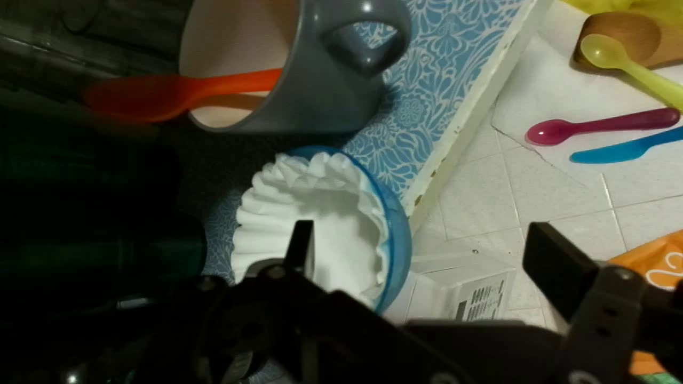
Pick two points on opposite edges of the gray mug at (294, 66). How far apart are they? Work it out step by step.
Real size ≈ 12.4 cm
Edge pixels: (180, 66), (389, 66)
Size in the image = 389 - 180 = 209 px
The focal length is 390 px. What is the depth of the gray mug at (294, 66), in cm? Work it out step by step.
Depth = focal length * real size / size in the image = 390 * 12.4 / 209 = 23.1 cm
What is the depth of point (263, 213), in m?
0.25
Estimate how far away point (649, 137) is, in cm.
45.5
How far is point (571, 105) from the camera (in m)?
0.51
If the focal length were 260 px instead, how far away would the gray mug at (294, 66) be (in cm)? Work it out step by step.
Depth = focal length * real size / size in the image = 260 * 12.4 / 209 = 15.4 cm
